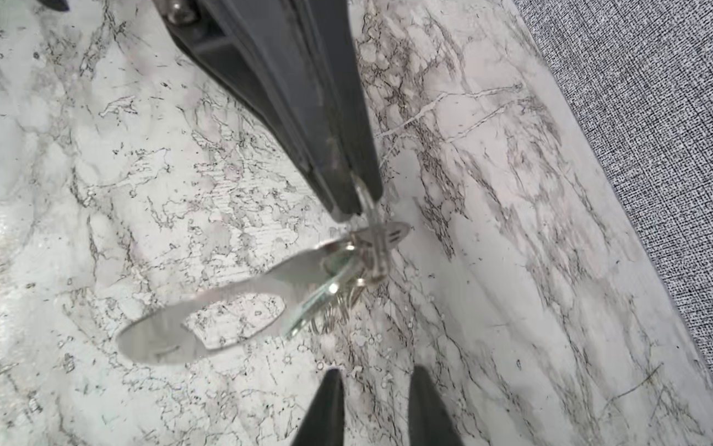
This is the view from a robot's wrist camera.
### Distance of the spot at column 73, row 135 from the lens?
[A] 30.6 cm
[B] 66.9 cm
A

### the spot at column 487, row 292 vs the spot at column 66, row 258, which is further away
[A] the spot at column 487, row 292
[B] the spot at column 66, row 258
A

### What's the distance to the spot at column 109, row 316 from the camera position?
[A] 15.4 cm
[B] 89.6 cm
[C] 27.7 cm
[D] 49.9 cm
C

